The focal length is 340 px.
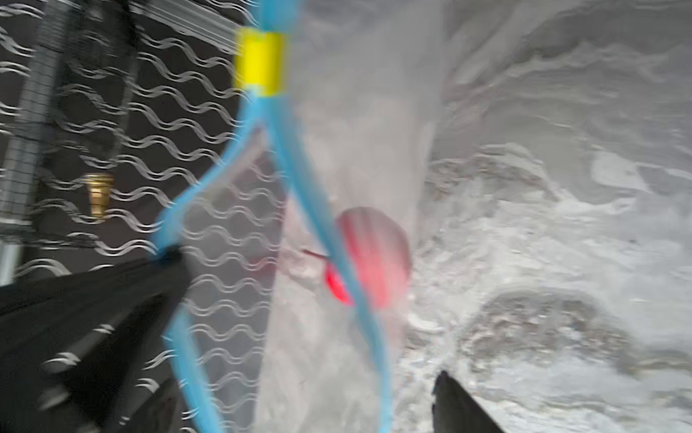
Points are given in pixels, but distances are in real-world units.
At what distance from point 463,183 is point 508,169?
0.042m

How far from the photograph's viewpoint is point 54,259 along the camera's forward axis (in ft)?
1.495

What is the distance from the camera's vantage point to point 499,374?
0.289m

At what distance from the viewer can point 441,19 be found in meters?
0.389

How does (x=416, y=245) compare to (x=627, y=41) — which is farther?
(x=416, y=245)

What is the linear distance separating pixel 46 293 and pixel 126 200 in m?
0.477

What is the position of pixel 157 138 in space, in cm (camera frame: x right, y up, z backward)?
(-31.8, 12.3, -53.9)

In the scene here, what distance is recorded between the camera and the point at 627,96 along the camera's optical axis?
0.820 feet

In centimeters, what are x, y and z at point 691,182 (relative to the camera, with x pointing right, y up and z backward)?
(19.8, 1.9, -22.2)

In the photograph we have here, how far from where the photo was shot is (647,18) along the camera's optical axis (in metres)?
0.248

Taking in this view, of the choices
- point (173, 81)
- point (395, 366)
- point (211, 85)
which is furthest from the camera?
point (211, 85)

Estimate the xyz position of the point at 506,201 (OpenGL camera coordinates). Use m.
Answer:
(0.132, 0.013, -0.304)

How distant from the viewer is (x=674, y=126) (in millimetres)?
231

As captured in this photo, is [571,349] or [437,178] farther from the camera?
[437,178]

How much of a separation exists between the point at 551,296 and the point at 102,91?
616mm

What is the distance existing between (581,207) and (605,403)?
0.384ft

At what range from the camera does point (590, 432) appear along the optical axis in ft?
0.793

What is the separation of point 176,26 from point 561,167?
0.596 metres

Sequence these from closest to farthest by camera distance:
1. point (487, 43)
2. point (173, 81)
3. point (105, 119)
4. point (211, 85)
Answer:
1. point (487, 43)
2. point (105, 119)
3. point (173, 81)
4. point (211, 85)

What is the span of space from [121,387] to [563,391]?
10.64 inches

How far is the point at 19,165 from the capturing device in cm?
40.4

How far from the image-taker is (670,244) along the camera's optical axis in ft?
0.739

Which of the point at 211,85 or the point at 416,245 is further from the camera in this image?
the point at 211,85
